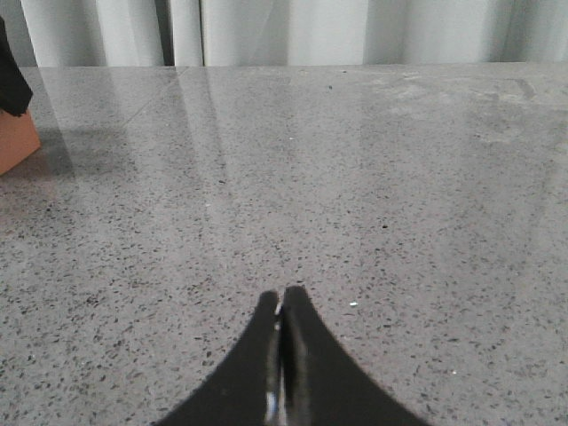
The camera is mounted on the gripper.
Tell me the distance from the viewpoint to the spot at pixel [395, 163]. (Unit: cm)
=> That's 34.8 centimetres.
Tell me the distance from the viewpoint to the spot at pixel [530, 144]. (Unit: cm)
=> Estimated at 37.3 centimetres.
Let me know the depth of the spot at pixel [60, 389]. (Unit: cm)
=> The depth is 17.7 centimetres.
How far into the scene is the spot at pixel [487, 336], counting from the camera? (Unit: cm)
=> Roughly 19.4 centimetres from the viewpoint.
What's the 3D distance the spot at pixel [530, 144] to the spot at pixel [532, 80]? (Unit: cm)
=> They're about 21.1 centimetres apart.
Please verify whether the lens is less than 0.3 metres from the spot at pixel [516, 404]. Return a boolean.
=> True
